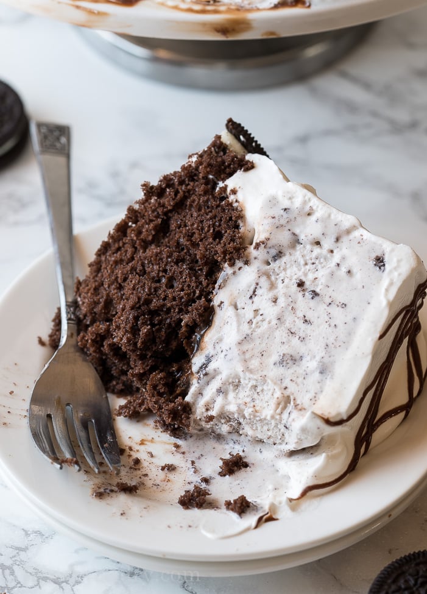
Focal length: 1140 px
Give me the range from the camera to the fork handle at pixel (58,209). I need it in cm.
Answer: Roughly 54.6 centimetres from the viewpoint.
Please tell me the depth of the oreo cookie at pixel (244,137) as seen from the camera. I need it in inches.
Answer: The depth is 20.1 inches.
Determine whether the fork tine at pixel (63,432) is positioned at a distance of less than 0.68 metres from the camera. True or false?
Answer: True
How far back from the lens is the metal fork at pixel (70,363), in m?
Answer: Close to 0.497 metres.
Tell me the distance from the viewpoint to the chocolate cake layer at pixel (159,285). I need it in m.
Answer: Roughly 0.499 metres from the viewpoint.
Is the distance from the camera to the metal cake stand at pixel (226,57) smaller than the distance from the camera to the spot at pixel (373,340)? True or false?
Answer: False
